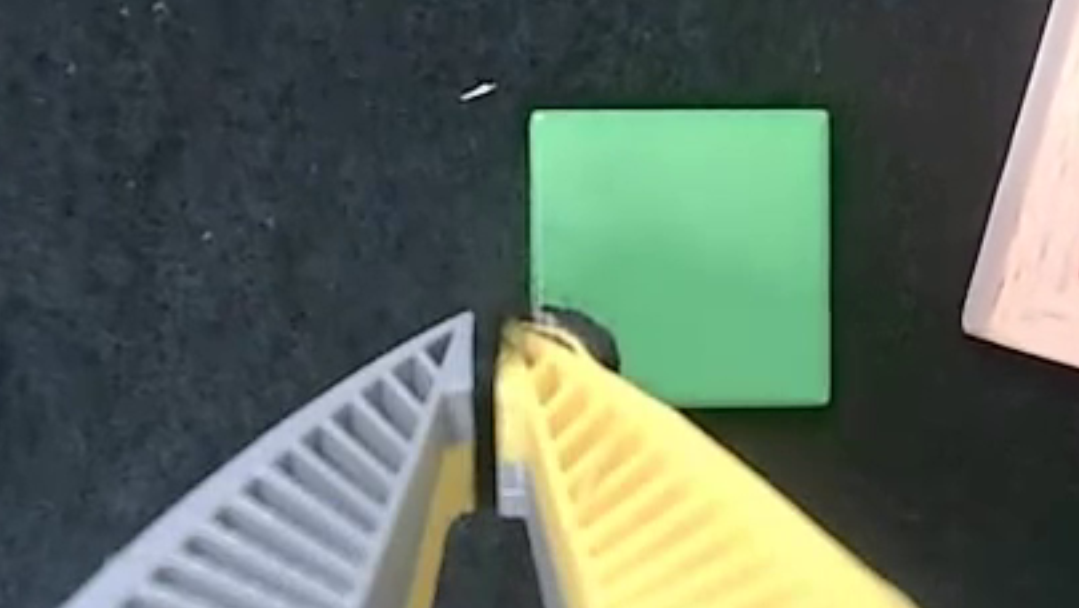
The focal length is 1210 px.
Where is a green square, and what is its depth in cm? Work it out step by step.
Pixel: (683, 249)
Endpoints: (531, 260), (829, 260)
Size in pixels = 829 - 531 = 298 px
Physical size ~ 3.5 cm
Distance from the camera = focal length * physical size / size in pixels = 1210 * 3.5 / 298 = 14.2 cm
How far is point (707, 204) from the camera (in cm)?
14.1
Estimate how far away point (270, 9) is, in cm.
15.1
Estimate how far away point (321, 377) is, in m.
0.151
